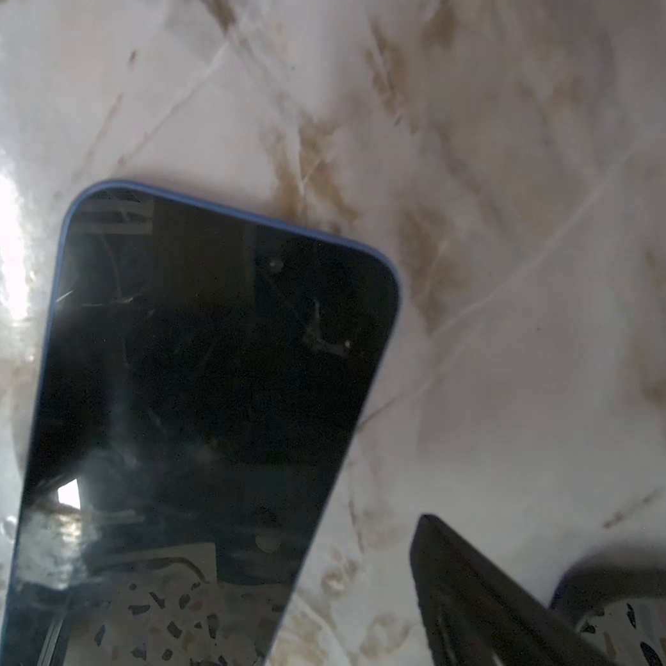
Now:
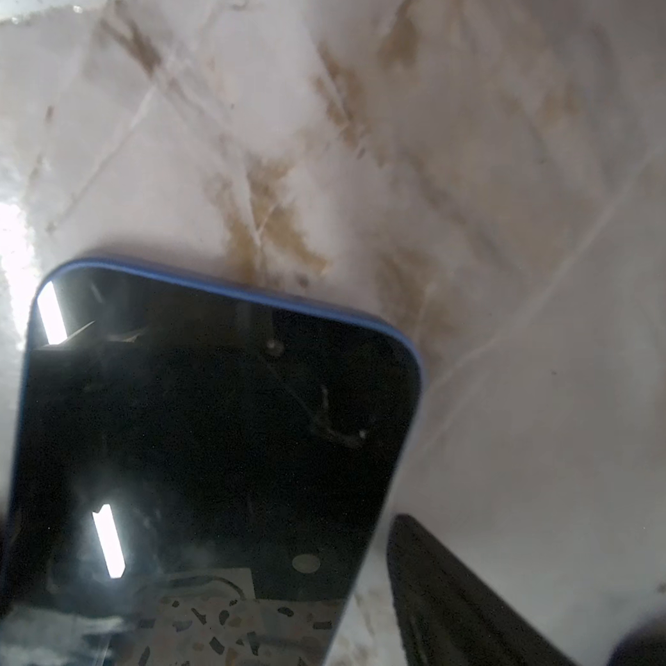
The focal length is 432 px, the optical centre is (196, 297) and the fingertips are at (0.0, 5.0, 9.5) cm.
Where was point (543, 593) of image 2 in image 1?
[505, 526]
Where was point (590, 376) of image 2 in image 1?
[566, 335]
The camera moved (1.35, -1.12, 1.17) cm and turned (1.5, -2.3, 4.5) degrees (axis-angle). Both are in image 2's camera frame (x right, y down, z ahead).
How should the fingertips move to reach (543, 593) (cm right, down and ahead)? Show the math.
Match in image 1: (505, 526)
Lens distortion: small
Corrected for the turn = (505, 526) rotated by (-1.5, 2.3, -4.5) degrees = (555, 521)
Shift in y = 521 - 593 = -72 px
Pixels from centre = 521 - 297 = 224 px
Depth = (focal length * move down - pixels from centre * move ahead) / shift = (432 * (-1.12) - 224 * 1.17) / (-72) = (-483.84 - 262.08) / (-72) = -745.92 / (-72) = 10.4 cm
Right of the camera ~ 8.4 cm
Down from the camera ~ 6.7 cm
Offset = (right, down, depth) - fingertips = (8.4, 6.7, 10.4) - (0.0, 5.0, 9.5) = (8.4, 1.7, 0.9) cm
Is that point where the fingertips would close? no
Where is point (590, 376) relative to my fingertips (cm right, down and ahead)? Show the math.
Match in image 1: (566, 335)
Lens distortion: small
Corrected for the turn = (566, 335) rotated by (-1.5, 2.3, -4.5) degrees = (600, 317)
Shift in y = 317 - 376 = -59 px
Pixels from centre = 317 - 297 = 20 px
Depth = (focal length * move down - pixels from centre * move ahead) / shift = (432 * (-1.12) - 20 * 1.17) / (-59) = (-483.84 - 23.4) / (-59) = -507.24 / (-59) = 8.6 cm
Right of the camera = (x - centre x) * depth / focal length = (590 - 196) * 8.6 / 432 = 7.8 cm
Down from the camera = (y - centre y) * depth / focal length = (376 - 297) * 8.6 / 432 = 1.6 cm
Offset = (right, down, depth) - fingertips = (7.8, 1.6, 8.6) - (0.0, 5.0, 9.5) = (7.8, -3.4, -0.9) cm
Is that point where the fingertips would close? no
